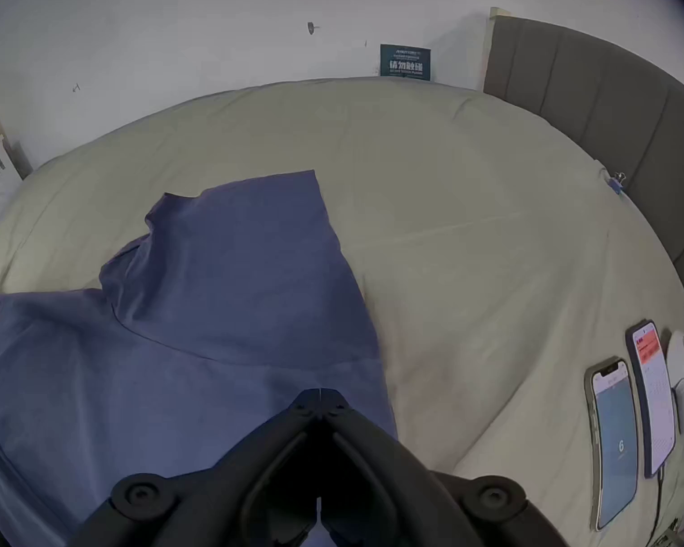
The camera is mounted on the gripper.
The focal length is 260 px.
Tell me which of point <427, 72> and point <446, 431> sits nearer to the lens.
Point <446, 431>.

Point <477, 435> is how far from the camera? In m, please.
0.116 m.

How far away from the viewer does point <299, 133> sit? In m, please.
0.331 m.

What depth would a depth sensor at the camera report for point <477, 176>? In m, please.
0.259 m.

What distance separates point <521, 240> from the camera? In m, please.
0.201 m.

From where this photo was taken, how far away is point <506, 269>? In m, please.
0.183 m.

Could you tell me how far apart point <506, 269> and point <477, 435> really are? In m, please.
0.129 m.

